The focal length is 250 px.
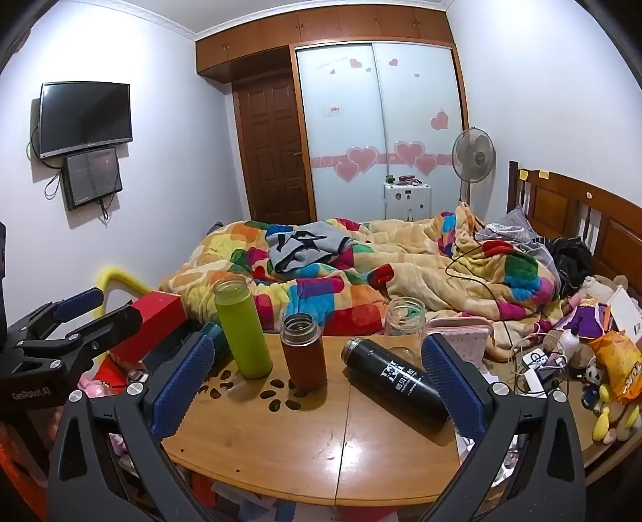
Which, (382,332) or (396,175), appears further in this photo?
(396,175)

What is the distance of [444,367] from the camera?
88 millimetres

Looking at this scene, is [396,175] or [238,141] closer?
[396,175]

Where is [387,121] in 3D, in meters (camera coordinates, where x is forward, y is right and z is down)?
(1.897, 0.654, -1.307)

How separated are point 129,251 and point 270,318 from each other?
126.5 centimetres

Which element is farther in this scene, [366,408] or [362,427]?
[366,408]

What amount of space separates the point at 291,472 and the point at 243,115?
325.1 centimetres

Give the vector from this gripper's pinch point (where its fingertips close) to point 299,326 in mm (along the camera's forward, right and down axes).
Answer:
(221, -23, 50)

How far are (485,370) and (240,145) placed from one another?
10.319 feet

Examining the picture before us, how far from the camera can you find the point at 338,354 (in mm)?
454

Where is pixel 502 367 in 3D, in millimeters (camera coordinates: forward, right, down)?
(512, 532, 286)

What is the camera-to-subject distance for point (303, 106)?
194.0 cm

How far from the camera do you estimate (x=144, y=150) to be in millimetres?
1348

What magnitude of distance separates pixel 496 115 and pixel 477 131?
25.6 cm

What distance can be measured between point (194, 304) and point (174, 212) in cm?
139.8

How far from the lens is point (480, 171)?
57.53 inches

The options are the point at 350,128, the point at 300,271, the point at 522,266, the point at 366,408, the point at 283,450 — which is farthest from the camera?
the point at 350,128

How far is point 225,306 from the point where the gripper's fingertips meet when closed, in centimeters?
25.7

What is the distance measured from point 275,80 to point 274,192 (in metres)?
1.444

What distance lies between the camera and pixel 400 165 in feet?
6.732

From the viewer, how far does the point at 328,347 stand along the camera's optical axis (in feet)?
1.563

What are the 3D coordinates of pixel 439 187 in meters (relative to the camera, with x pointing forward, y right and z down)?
(2.056, 1.184, -0.750)

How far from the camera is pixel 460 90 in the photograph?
157.7cm

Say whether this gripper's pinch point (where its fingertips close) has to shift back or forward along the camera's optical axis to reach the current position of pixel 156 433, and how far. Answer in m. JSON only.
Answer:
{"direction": "back", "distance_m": 0.076}

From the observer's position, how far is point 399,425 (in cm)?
29.3

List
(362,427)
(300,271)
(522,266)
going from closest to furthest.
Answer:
(362,427) → (522,266) → (300,271)

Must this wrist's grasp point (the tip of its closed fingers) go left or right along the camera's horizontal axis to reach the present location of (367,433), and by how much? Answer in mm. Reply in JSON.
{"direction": "right", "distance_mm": 74}
